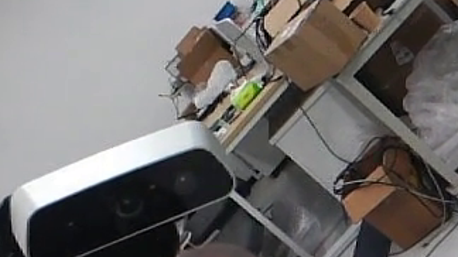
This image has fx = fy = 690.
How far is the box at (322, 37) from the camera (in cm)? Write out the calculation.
Actual span ≈ 31.0 cm
Opposite edges: (287, 77), (343, 14)
Apparent span = sqrt((343 - 287)^2 + (77 - 14)^2) = 84 px
Distance from the camera = focal length * actual span / apparent span = 690 * 31.0 / 84 = 254.6 cm
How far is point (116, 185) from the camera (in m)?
0.258
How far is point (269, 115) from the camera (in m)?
3.168
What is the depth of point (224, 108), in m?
3.468
